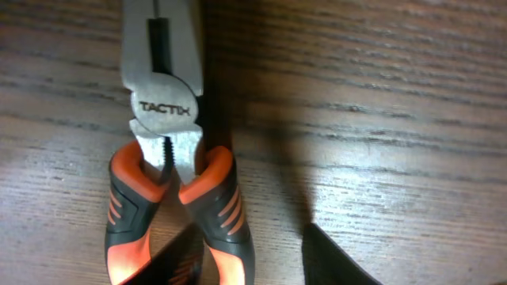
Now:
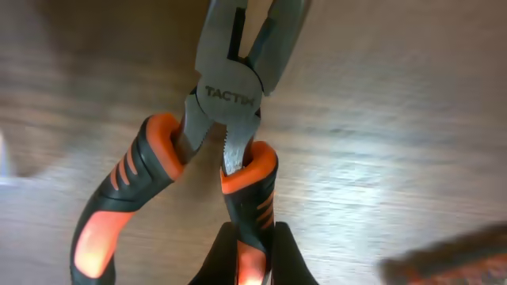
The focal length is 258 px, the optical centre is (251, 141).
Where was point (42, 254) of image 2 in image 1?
out of view
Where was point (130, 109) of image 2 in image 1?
[68, 102]
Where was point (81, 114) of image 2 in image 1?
out of view
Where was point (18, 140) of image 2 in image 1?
out of view
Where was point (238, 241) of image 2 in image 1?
on the gripper
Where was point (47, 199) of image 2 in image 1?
out of view
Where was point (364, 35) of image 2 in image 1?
out of view
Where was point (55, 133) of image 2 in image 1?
out of view
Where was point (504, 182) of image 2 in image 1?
out of view
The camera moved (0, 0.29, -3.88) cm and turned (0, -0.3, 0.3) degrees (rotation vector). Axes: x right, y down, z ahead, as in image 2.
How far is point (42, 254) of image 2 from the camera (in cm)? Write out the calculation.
Same point in image 1: out of view, so can't triangulate
Depth ≈ 16.9 cm
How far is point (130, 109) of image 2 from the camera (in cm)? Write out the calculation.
Same point in image 1: (68, 102)
Lens distortion: small
Corrected for the turn = (68, 102) rotated by (0, 0.3, -0.3) degrees = (70, 103)
Disparity in x = 70 - 130 = -60 px
Pixels from centre = 70 - 251 = -181 px
Depth = (focal length × move right - pixels from centre × move ahead) / disparity = (258 × 0 - (-181) × (-3.88)) / (-60) = (0 - 702.28) / (-60) = -702.28 / (-60) = 11.7 cm
